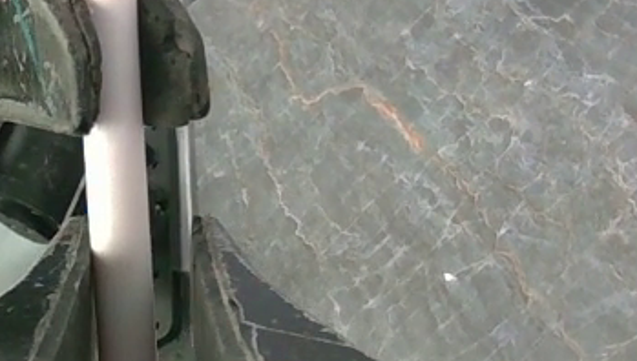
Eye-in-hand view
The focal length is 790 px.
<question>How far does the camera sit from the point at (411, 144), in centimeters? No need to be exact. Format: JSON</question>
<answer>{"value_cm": 45}</answer>
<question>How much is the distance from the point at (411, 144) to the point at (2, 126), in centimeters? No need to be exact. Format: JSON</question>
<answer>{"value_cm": 25}</answer>
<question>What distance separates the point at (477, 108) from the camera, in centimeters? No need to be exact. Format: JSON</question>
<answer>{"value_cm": 44}</answer>
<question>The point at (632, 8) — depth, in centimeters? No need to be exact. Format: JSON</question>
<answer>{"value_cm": 41}</answer>
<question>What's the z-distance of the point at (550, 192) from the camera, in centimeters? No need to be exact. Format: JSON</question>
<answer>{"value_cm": 39}</answer>
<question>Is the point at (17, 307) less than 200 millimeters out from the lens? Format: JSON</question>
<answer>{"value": true}</answer>
